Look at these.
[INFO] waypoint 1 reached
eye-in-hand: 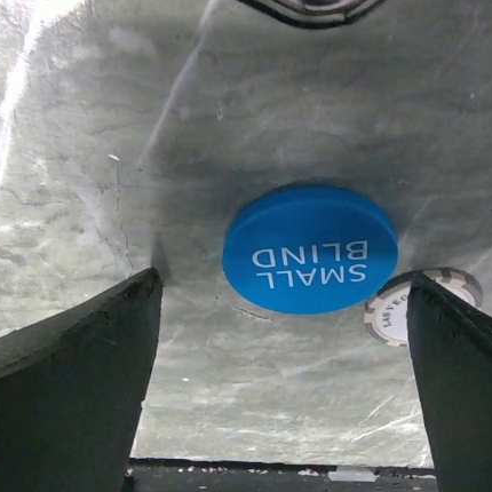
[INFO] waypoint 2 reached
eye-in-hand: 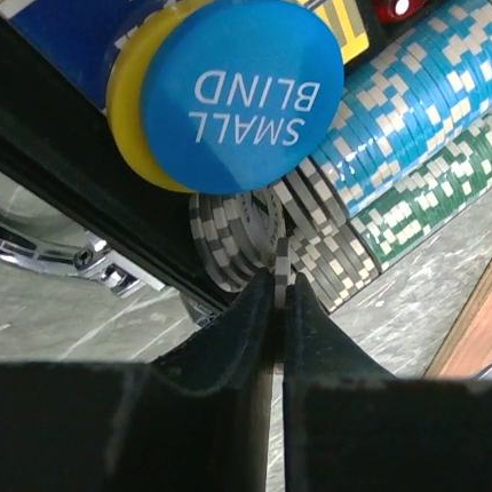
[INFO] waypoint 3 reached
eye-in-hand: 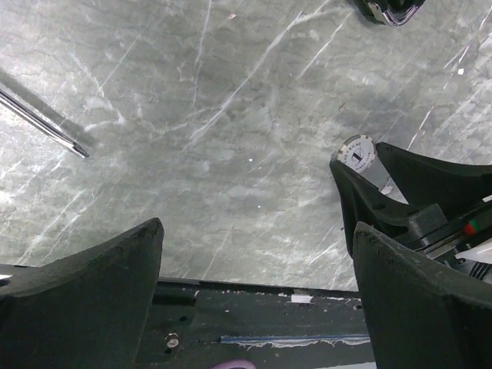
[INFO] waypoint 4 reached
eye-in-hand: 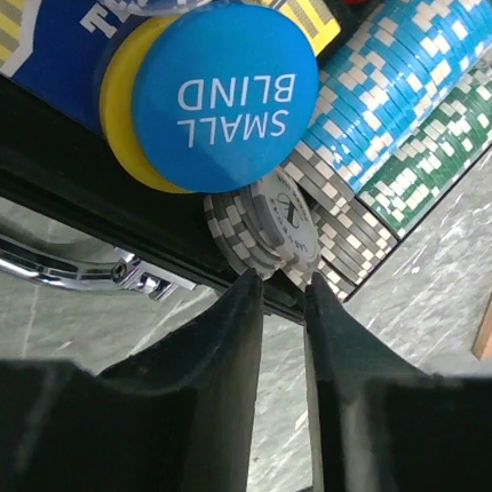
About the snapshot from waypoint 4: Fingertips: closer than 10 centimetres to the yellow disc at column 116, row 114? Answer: Yes
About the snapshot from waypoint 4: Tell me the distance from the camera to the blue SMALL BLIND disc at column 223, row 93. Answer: 11.9 centimetres
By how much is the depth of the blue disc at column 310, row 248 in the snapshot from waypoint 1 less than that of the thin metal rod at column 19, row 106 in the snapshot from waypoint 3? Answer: 4.2 centimetres
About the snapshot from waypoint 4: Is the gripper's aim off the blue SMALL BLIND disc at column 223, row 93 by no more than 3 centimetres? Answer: No
